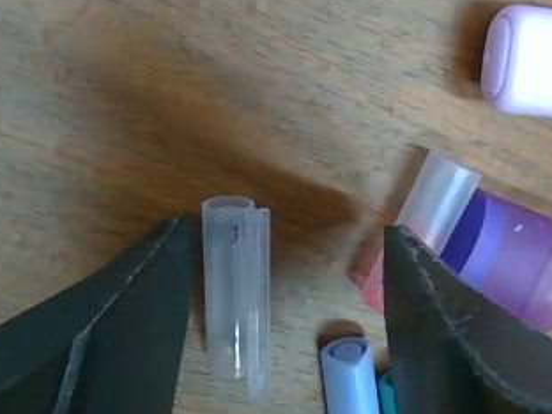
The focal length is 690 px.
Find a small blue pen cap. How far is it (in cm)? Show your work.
Location: (345, 358)
Opposite edges: (328, 409), (377, 403)
Size in the image = sqrt((377 - 328)^2 + (409 - 403)^2) = 49 px
Physical size: about 1.2 cm
Distance from the camera = focal length * physical size / size in the image = 690 * 1.2 / 49 = 16.9 cm
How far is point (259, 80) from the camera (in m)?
0.151
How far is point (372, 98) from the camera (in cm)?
15.7
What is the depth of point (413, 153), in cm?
16.2
